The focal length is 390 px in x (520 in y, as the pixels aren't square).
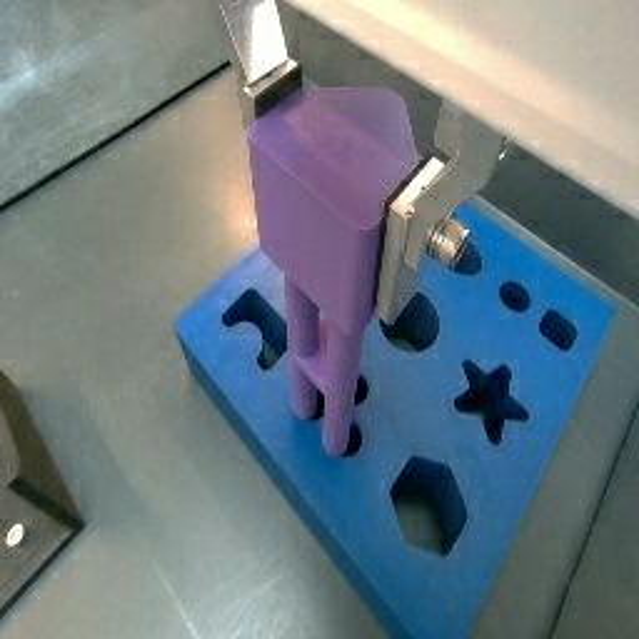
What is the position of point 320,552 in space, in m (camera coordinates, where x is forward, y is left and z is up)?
(0.254, -0.005, -0.115)

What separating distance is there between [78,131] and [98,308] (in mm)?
190

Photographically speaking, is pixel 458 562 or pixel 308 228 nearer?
pixel 308 228

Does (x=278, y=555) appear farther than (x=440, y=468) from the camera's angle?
Yes

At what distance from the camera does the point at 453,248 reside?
108 millimetres

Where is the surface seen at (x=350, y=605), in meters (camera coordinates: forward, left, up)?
(0.241, -0.024, -0.134)

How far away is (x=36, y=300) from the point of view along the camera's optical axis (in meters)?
0.350

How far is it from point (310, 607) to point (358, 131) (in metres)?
0.213

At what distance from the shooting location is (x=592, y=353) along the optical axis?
264 mm

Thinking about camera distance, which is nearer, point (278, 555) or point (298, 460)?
point (298, 460)

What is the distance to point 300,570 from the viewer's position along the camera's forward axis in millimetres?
250

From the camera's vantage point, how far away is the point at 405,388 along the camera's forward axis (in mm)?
253

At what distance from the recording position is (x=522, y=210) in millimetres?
378

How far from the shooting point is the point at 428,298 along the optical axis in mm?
286

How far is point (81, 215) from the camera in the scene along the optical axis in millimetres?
399

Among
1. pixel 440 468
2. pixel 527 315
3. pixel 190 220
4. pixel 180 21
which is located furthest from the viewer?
pixel 180 21

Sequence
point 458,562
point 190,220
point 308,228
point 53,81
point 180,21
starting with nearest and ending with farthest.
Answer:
point 308,228
point 458,562
point 190,220
point 53,81
point 180,21

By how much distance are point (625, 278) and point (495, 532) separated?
24.4 cm

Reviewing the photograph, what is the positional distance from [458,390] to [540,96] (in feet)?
0.666

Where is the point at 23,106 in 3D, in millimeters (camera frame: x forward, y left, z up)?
(411, 307, 170)

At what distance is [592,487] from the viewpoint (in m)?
0.270

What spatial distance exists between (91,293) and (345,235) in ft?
1.040

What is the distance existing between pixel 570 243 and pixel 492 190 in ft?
0.261
